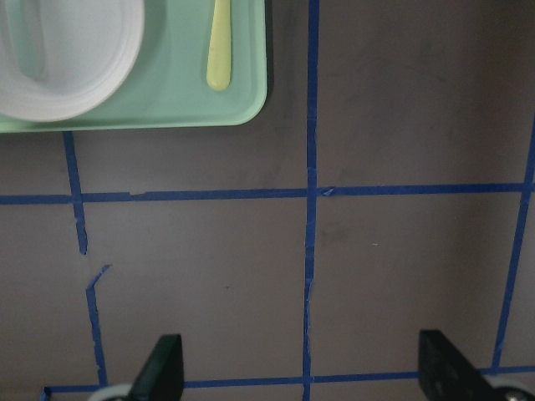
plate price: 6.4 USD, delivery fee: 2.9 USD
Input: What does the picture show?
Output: It shows a taped surface seen from above, with part of a tray holding a round dish in the top left corner and gripper fingers at the bottom.
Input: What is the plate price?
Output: 6.4 USD
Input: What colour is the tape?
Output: The tape is blue.
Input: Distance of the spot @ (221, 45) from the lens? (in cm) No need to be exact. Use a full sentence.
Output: The spot @ (221, 45) appears at a camera distance of 36 cm.
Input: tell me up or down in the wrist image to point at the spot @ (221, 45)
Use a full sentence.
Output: Aiming the end effector at the spot @ (221, 45) requires, in the camera image, a move up.
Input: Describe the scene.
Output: A brownish-grey surface is marked with a grid of tape lines. At the top left is a pale green tray holding a white round dish and a pale yellow handle-like object. Two dark gripper fingers show at the bottom edge.
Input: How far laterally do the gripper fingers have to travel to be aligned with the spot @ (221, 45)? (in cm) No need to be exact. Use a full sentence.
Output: The horizontal offset in the image from the tool tip to the spot @ (221, 45) is 6 cm to the left.
